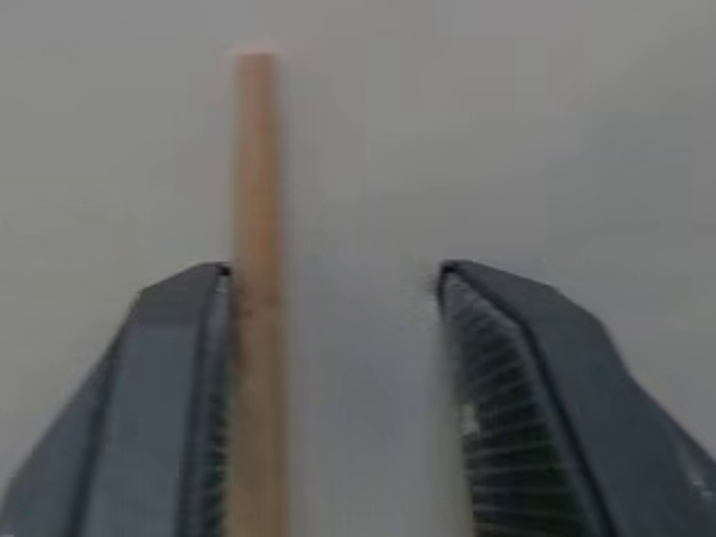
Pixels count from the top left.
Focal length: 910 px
Looking through the camera, the spot at pixel x=407, y=81 is about 118 millimeters away.
Relative to the camera, the spot at pixel x=226, y=51 sits at a depth of 118 millimeters.
Seen from the camera, the spot at pixel x=503, y=113 lies at a depth of 118 millimeters.
